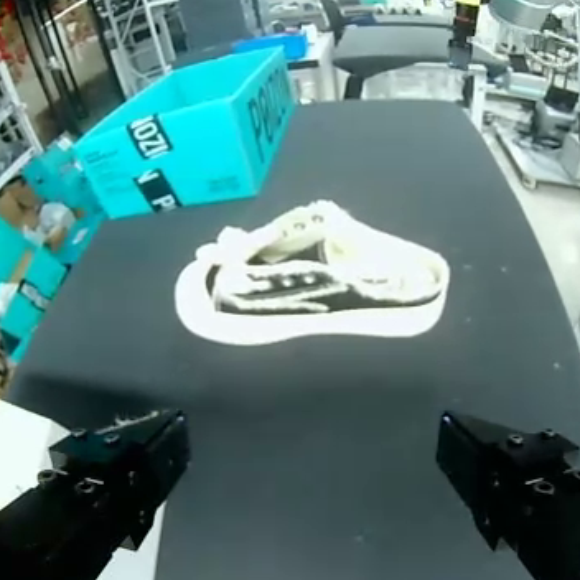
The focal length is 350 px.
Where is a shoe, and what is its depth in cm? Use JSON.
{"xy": [315, 274], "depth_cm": 25.0}
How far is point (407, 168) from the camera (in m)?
0.49
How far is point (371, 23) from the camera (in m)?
2.17
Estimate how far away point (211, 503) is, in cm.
23.7
